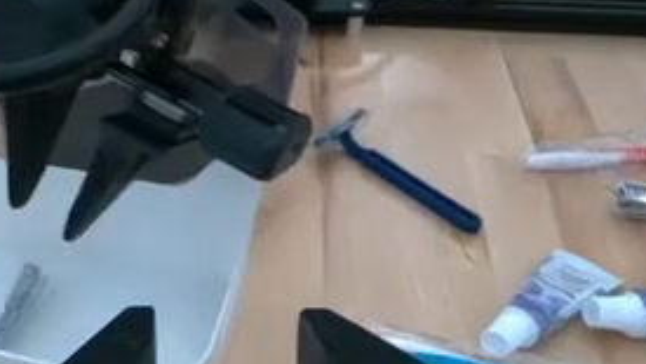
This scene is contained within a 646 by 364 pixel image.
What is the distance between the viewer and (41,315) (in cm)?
36.3

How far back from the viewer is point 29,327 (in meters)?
0.357

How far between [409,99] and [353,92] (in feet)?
0.128

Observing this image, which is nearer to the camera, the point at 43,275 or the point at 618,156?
the point at 43,275

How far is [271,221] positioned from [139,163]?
15.4cm

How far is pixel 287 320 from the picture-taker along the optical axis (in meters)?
0.391

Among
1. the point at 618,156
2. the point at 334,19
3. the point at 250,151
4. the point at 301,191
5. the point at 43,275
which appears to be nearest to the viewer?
the point at 250,151

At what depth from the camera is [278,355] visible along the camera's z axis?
1.229 feet

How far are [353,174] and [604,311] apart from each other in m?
0.160

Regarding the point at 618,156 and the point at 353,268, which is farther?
the point at 618,156

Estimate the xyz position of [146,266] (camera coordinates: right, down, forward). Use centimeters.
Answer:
(-9.4, 4.5, 39.8)

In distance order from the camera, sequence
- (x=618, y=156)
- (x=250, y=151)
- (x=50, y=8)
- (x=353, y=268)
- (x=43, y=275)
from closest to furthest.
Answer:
(x=50, y=8) < (x=250, y=151) < (x=43, y=275) < (x=353, y=268) < (x=618, y=156)

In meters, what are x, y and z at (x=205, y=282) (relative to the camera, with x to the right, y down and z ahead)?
(-0.062, 0.053, 0.395)

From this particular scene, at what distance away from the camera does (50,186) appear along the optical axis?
385 millimetres

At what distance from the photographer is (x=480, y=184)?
49.4 cm

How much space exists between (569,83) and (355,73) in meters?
0.151

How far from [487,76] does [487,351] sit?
256 millimetres

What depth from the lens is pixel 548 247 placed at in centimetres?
45.8

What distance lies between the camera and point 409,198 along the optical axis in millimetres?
477

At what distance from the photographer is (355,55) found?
1.971ft

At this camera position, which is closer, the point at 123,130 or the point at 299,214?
the point at 123,130

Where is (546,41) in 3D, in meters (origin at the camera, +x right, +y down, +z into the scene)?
(0.166, -0.108, 0.639)

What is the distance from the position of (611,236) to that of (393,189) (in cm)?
12.2
